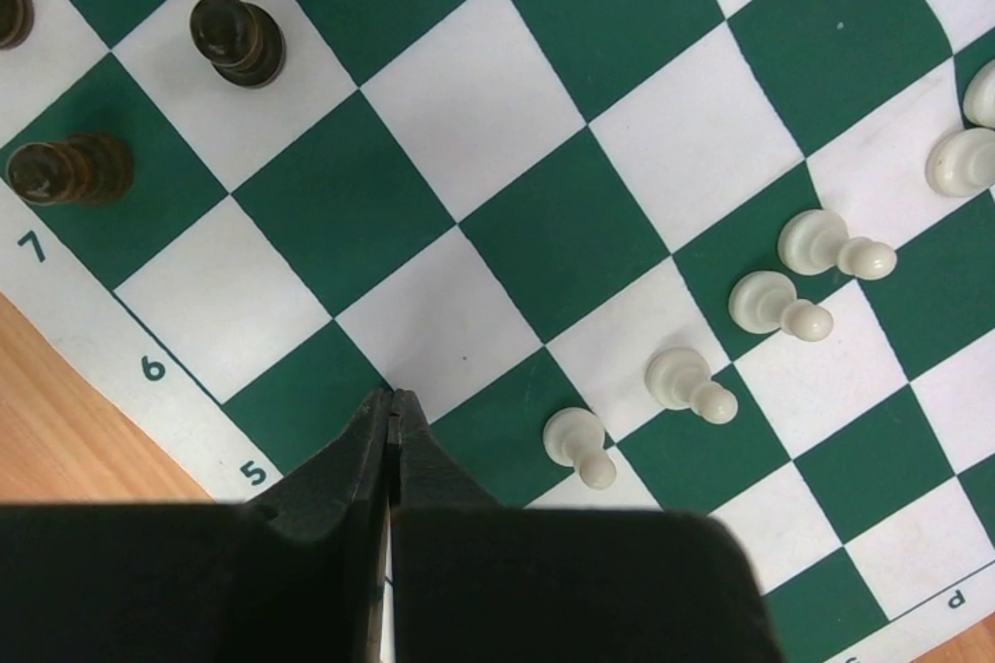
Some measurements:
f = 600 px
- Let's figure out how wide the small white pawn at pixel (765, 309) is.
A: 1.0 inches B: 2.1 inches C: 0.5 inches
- C
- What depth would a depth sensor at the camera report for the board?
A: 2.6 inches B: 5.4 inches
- B
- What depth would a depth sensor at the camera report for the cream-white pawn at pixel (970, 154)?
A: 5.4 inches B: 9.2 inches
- A
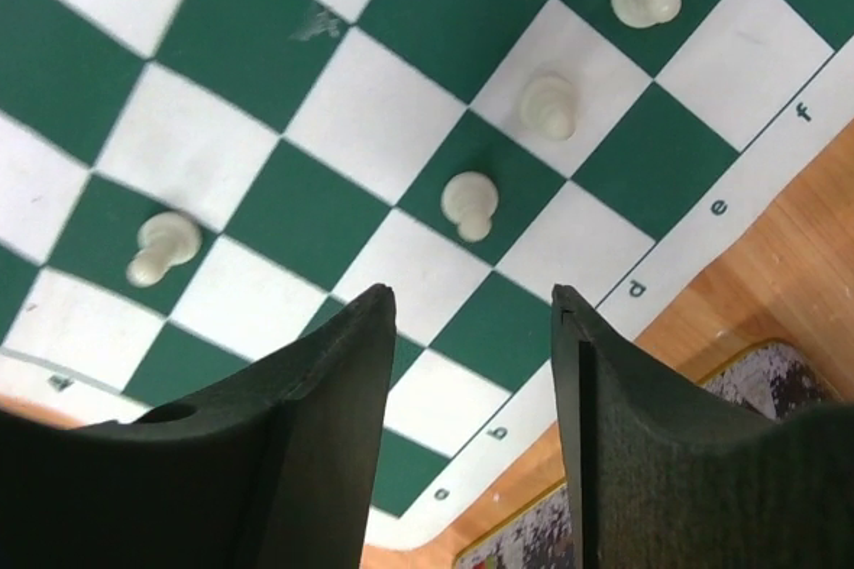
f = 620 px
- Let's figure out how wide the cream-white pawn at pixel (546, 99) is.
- 0.6 inches
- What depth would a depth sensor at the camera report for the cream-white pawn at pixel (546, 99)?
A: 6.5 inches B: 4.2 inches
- A
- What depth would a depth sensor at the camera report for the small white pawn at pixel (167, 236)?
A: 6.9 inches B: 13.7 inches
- A
